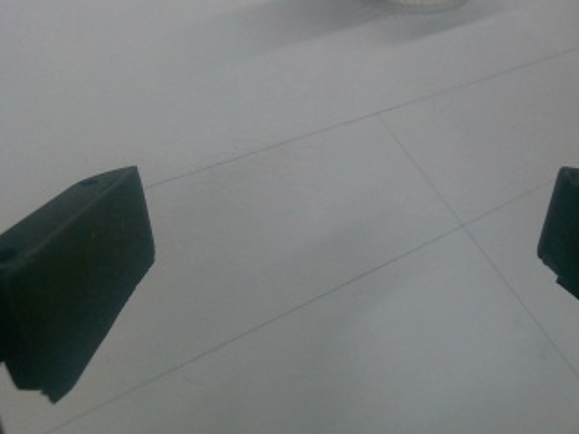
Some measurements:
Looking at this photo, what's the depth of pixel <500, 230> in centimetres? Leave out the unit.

21.6

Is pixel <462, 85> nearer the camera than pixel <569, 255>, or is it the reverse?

pixel <569, 255>

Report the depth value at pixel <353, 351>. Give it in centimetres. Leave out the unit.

17.8

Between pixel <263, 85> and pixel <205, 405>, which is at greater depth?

pixel <263, 85>

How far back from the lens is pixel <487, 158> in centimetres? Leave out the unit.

24.3

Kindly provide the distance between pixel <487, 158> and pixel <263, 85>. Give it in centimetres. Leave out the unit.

15.3

